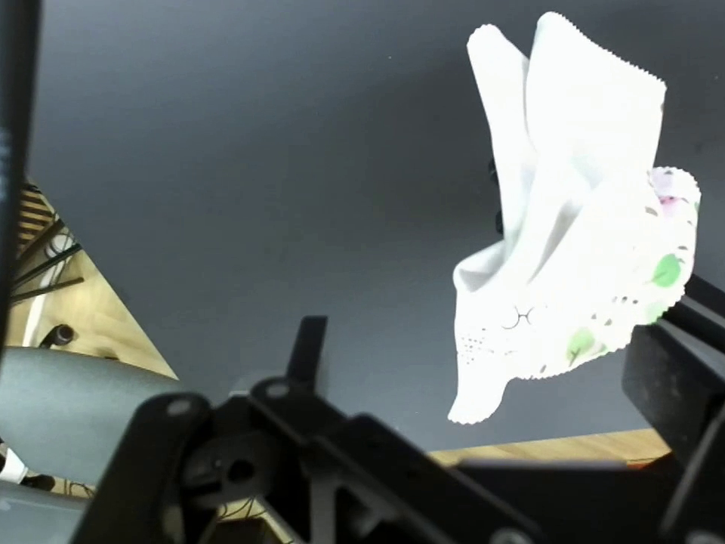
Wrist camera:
Q1. Camera distance of the cloth at <592, 235>?
A1. About 19.5 centimetres

Q2. Please determine how far apart the cloth at <592, 235> and the point at <271, 218> are.
A2. About 35.0 centimetres

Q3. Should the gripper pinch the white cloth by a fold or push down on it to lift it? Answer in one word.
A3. Pinch

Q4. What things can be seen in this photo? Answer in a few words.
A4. White patterned cloth, dark table, grey chair, black gripper, wooden floor

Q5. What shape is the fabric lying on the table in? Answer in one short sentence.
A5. It is crumpled into an irregular shape with folds and pointed corners.

